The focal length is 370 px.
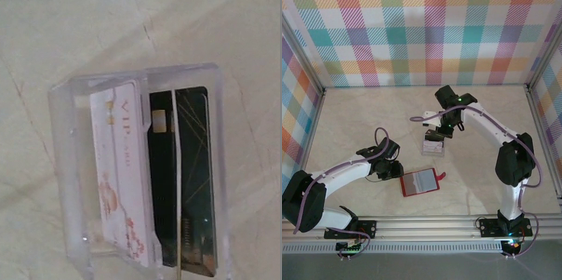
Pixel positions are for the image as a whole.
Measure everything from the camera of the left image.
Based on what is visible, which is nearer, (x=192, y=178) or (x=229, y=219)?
(x=192, y=178)

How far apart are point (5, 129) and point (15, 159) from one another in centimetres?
1.8

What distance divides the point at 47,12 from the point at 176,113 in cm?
10.3

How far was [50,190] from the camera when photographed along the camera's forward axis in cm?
21.9

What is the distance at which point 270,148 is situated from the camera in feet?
0.73

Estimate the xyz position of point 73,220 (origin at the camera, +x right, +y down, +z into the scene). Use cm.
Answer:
(-4.0, 4.8, 22.0)

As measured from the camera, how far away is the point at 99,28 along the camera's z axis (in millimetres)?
216

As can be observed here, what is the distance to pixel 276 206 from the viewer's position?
22.5cm

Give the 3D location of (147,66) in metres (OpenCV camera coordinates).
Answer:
(0.005, -0.043, 0.218)

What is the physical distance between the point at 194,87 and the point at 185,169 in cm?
3.6

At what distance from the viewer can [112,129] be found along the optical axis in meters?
0.19

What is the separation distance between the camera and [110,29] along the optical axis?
0.709 feet

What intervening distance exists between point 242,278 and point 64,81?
164 millimetres

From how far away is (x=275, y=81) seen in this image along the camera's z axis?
221mm

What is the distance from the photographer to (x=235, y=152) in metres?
0.22

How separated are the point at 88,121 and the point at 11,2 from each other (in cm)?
7.6

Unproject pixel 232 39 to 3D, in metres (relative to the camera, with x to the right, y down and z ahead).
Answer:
(0.055, -0.060, 0.219)

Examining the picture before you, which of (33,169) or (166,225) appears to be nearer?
(166,225)

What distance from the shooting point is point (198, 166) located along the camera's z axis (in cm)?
16.3

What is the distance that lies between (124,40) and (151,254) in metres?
0.12

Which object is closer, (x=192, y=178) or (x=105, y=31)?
(x=192, y=178)
